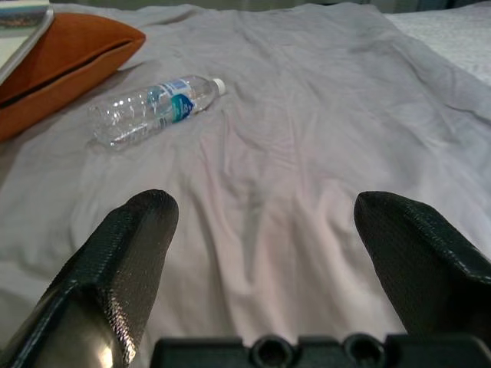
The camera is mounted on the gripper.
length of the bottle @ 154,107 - 20.9cm.
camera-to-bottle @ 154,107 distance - 41.2cm.
